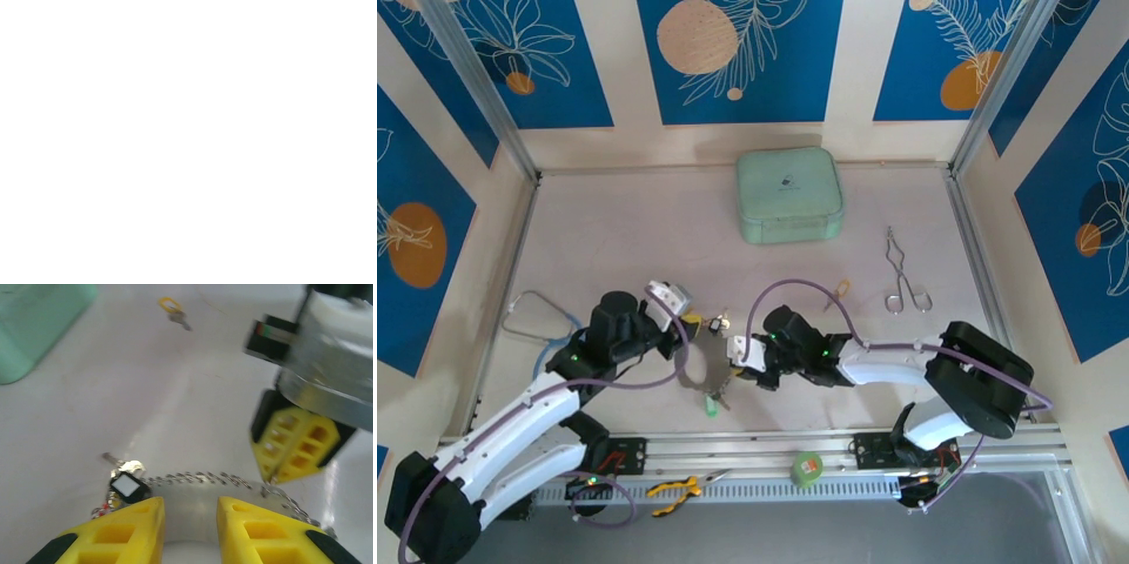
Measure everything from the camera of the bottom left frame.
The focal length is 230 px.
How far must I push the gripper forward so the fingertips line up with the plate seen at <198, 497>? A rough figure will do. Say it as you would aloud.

Nine centimetres.

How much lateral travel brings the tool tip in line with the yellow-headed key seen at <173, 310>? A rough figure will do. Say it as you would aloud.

Three centimetres to the left.

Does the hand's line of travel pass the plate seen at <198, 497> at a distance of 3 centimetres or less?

No.

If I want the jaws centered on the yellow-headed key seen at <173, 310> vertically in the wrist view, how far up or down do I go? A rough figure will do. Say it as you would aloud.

Eight centimetres up.

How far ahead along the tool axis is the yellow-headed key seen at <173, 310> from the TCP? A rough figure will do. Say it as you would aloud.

Thirty-five centimetres.

